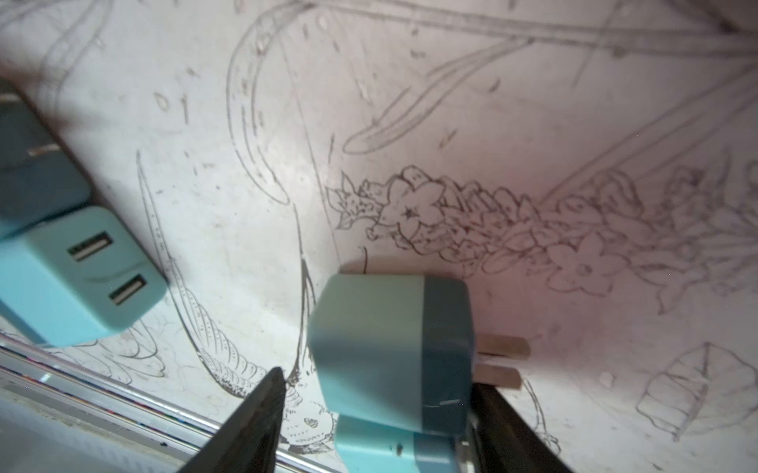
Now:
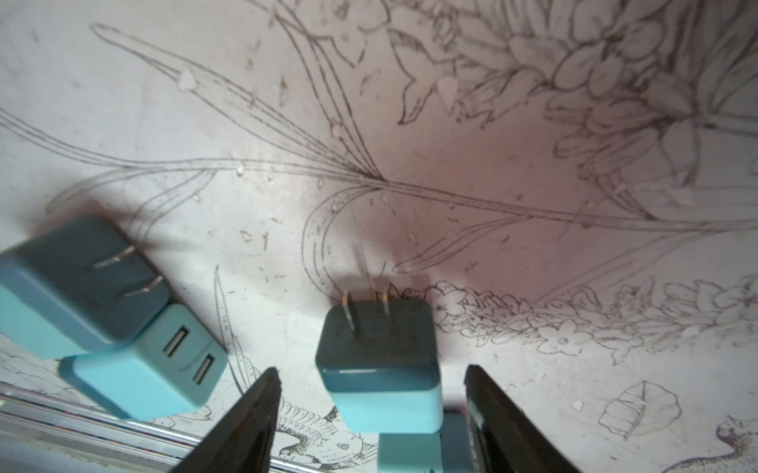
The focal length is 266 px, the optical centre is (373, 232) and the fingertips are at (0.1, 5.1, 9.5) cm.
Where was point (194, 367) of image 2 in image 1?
[112, 283]
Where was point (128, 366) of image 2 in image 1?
[19, 261]
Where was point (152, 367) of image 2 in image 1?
[49, 265]
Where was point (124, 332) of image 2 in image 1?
[11, 212]
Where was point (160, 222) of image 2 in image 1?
[67, 85]
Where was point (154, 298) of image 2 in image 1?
[64, 188]
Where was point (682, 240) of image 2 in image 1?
out of view
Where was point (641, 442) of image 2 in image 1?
[699, 446]
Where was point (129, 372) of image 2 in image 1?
[20, 270]
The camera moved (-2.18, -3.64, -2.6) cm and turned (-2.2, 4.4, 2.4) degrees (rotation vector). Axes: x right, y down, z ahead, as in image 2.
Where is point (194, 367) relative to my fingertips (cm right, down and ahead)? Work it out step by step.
Same point in image 1: (112, 283)
Lens distortion: small
Corrected for the turn = (112, 283) rotated by (2.2, -4.4, -2.4) degrees = (73, 288)
Shift in x = 73 − 194 = -121 px
Pixels from centre = 73 − 373 = -300 px
Depth = (focal length × move right − pixels from centre × move ahead) ÷ shift = (266 × (-2.18) − (-300) × (-2.6)) ÷ (-121) = (-579.88 − 780) ÷ (-121) = -1359.88 ÷ (-121) = 11.2 cm
Right of the camera ≈ -7.6 cm
Down from the camera ≈ 5.3 cm
Offset = (right, down, depth) − fingertips = (-7.6, 5.3, 11.2) − (0.1, 5.1, 9.5) = (-7.7, 0.2, 1.7) cm
Would the fingertips close on that exact spot? no
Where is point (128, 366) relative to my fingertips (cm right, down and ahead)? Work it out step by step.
Same point in image 1: (19, 261)
Lens distortion: small
Corrected for the turn = (19, 261) rotated by (2.2, -4.4, -2.4) degrees = (-41, 270)
Shift in x = -41 − 128 = -169 px
Pixels from centre = -41 − 373 = -414 px
Depth = (focal length × move right − pixels from centre × move ahead) ÷ shift = (266 × (-2.18) − (-414) × (-2.6)) ÷ (-169) = (-579.88 − 1076.4) ÷ (-169) = -1656.28 ÷ (-169) = 9.8 cm
Right of the camera ≈ -9.0 cm
Down from the camera ≈ 4.6 cm
Offset = (right, down, depth) − fingertips = (-9.0, 4.6, 9.8) − (0.1, 5.1, 9.5) = (-9.1, -0.5, 0.3) cm
Would the fingertips close on that exact spot? no
